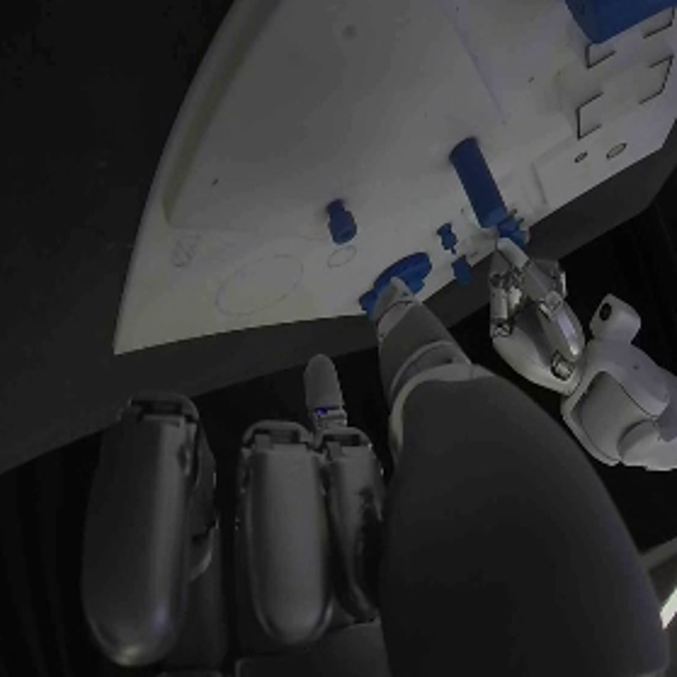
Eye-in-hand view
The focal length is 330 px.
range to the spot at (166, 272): 16.6 centimeters
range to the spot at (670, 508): 75.0 centimeters
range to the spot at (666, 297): 88.0 centimeters
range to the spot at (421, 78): 11.2 centimeters
